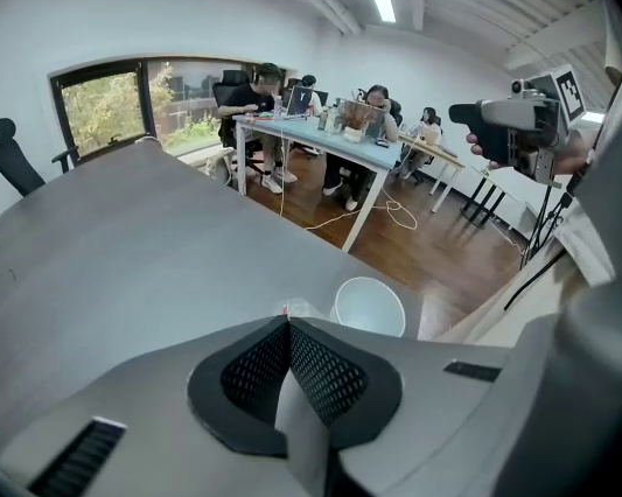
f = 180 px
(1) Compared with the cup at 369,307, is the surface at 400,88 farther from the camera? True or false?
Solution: true
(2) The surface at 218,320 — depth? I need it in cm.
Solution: 20.4 centimeters
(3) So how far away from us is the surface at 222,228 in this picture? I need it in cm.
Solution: 30.5 centimeters
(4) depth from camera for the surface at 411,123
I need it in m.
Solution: 2.689 meters
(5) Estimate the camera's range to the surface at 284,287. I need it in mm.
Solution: 260 millimeters
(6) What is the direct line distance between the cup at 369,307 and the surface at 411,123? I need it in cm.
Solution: 395.5 centimeters
